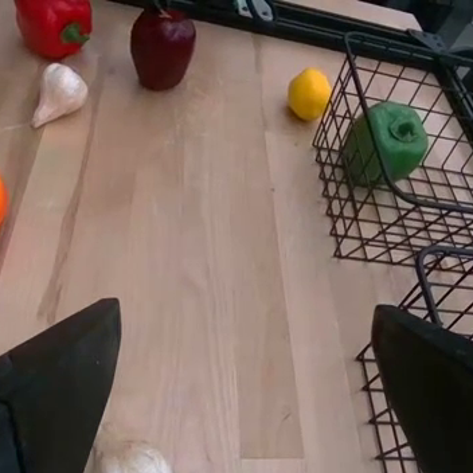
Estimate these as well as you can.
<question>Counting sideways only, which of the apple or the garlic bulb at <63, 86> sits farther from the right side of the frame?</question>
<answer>the garlic bulb</answer>
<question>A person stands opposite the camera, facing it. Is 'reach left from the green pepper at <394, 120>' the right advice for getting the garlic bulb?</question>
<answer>no</answer>
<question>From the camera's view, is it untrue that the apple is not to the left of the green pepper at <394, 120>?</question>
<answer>yes</answer>
